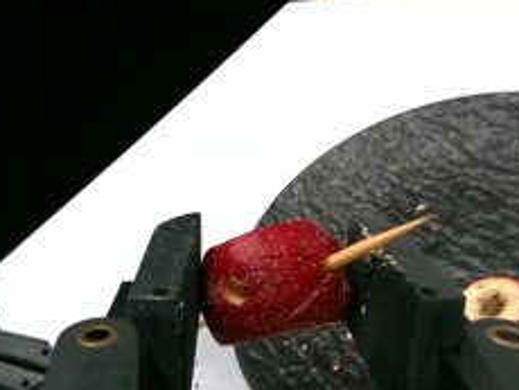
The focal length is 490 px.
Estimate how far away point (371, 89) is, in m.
0.381
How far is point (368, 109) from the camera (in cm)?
36.5
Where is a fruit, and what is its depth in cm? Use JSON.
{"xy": [276, 294], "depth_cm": 8.7}
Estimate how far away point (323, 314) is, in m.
0.090
